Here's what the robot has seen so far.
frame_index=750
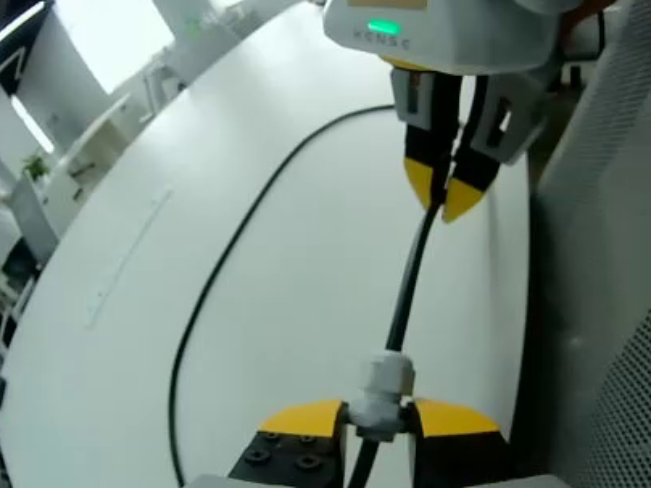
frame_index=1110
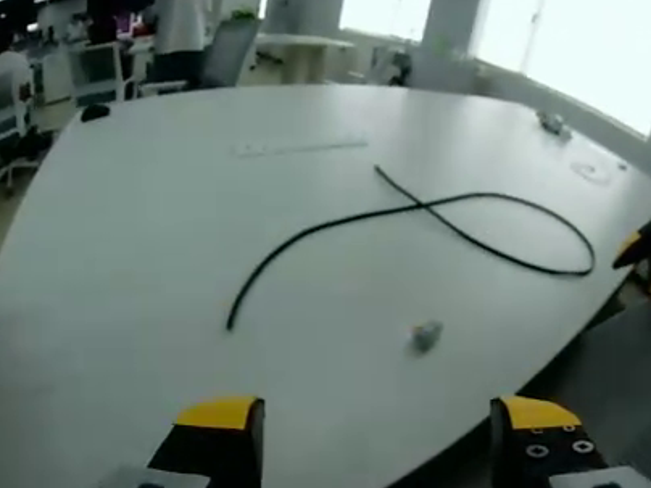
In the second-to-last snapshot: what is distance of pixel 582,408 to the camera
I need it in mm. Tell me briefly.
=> Approximately 141 mm.
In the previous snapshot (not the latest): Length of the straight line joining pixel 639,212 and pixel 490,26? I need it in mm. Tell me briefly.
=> Roughly 143 mm.
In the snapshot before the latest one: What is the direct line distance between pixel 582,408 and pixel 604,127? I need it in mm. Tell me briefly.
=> That's roughly 176 mm.
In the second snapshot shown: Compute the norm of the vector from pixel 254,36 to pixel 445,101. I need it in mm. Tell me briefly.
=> It comes to 875 mm.
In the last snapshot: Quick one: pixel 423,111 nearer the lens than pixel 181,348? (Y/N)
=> N
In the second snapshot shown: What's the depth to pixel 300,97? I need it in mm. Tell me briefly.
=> Approximately 1042 mm.
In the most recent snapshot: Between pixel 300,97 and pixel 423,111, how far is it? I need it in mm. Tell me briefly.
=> Roughly 425 mm.
